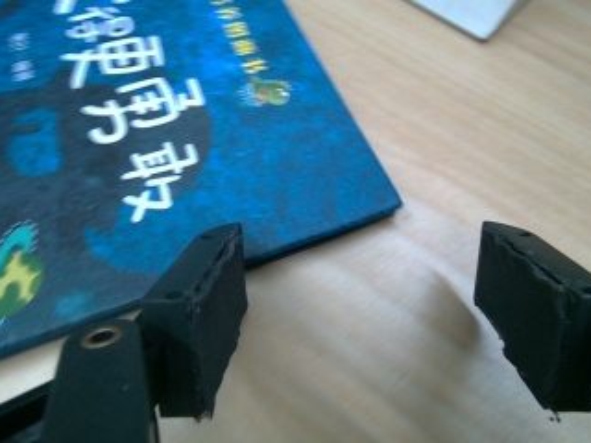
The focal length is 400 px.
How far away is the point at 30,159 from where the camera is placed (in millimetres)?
108

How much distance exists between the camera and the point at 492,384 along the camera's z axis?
0.098 m

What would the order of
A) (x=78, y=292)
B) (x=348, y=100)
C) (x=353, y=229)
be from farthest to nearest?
(x=348, y=100) → (x=353, y=229) → (x=78, y=292)

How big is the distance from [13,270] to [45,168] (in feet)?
0.089

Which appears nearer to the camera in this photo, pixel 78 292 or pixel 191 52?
pixel 78 292

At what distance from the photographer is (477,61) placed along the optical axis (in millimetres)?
147

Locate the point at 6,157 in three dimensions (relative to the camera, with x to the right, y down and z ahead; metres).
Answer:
(-0.073, -0.016, 0.108)

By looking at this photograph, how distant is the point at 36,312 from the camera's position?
0.310 ft

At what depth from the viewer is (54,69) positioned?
12.9cm

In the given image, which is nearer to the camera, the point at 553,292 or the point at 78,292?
the point at 553,292

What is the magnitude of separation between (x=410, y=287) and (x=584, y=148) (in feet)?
0.270

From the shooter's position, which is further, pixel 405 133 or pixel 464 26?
pixel 464 26

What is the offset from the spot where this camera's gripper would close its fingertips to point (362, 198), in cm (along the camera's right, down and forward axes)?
(0.2, -1.3, 0.6)

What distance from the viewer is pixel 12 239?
9.8 centimetres

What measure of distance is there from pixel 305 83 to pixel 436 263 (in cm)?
7.4

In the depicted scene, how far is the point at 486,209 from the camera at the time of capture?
0.392 feet

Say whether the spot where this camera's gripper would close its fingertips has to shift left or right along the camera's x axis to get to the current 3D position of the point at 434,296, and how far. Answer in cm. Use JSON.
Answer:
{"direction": "right", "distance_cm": 2.0}

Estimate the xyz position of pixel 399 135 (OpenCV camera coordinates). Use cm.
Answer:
(3.5, -2.9, 13.2)

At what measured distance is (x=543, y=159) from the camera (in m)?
0.127

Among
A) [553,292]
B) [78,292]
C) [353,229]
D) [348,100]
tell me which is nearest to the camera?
[553,292]

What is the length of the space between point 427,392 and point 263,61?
114 mm

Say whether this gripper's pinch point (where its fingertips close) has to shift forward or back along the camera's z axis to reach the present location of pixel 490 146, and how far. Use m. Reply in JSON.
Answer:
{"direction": "forward", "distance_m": 0.019}

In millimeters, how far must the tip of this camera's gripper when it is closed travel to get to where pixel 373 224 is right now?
10

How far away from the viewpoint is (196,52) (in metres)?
0.139

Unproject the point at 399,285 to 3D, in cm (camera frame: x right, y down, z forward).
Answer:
(2.9, 1.8, 10.9)

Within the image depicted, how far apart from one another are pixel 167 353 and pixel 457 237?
86mm
